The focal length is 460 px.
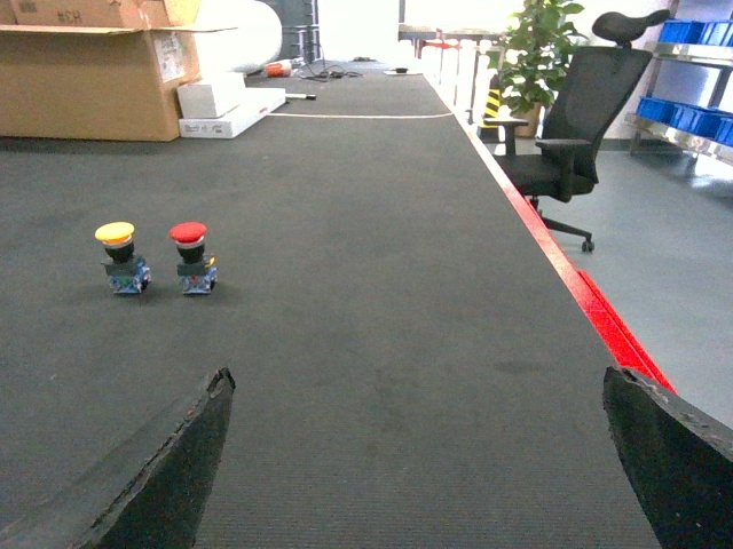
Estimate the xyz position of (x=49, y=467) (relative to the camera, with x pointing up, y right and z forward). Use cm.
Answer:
(-13.3, -23.8, 33.6)

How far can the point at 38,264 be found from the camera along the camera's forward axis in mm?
592

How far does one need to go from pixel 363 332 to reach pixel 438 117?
1.110 m

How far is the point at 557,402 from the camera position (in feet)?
1.305

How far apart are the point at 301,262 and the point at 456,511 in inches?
15.09

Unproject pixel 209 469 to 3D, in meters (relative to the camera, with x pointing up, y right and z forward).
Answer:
(-0.036, -0.032, 0.088)

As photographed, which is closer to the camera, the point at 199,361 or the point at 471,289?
the point at 199,361

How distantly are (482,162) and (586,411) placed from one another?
0.732 meters

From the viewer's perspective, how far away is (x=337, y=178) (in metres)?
0.913

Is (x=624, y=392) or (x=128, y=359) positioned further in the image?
(x=128, y=359)

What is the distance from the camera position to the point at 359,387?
40.9 cm

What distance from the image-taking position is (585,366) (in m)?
0.438

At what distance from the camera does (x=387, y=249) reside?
649mm

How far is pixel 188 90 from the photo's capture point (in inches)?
44.14

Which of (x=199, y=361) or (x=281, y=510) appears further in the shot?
(x=199, y=361)

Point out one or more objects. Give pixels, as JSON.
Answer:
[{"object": "black office chair", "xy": [573, 130]}]

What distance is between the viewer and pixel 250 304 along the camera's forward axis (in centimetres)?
51.8

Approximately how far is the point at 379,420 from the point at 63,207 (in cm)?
70.1
